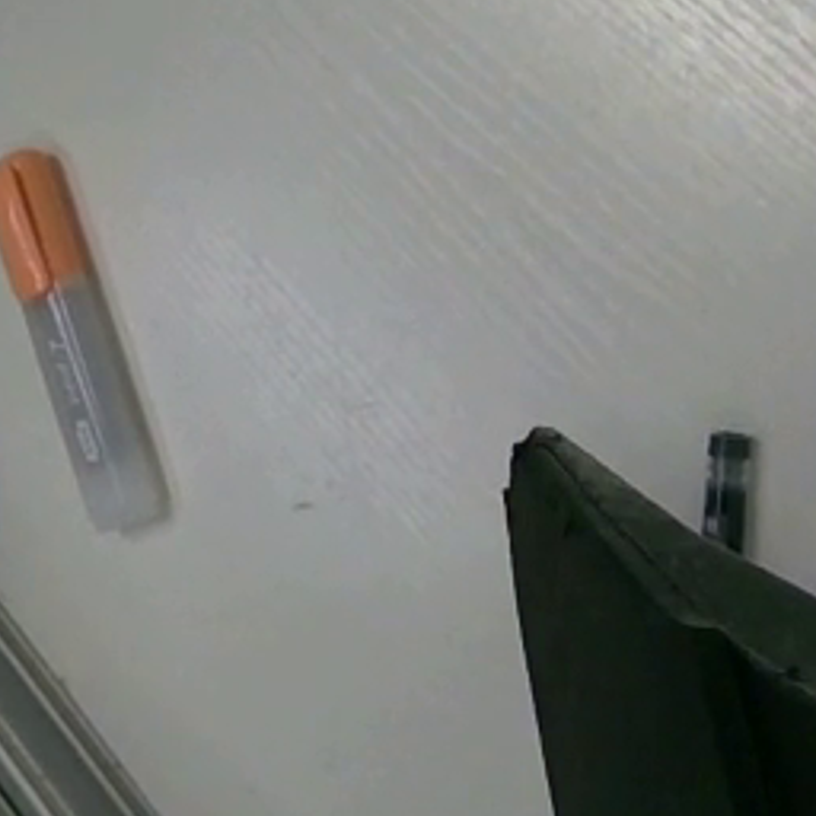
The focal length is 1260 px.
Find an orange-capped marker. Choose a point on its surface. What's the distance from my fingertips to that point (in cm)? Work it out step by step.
Where the fingertips would meet: at (243, 451), depth ≈ 14.9 cm
Orange-capped marker: at (27, 196), depth ≈ 37.6 cm
Ahead = object depth - fingertip depth = 37.6 - 14.9 = 22.7 cm
Right of the fingertips ≈ -7.4 cm
Down from the fingertips ≈ -4.7 cm
Total distance = sqrt(ahead^2 + right^2 + down^2) = sqrt(22.7^2 + (-7.4)^2 + (-4.7)^2) = 24.3 cm
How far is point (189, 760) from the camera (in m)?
0.374
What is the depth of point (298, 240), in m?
0.346
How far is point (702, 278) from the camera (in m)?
0.293
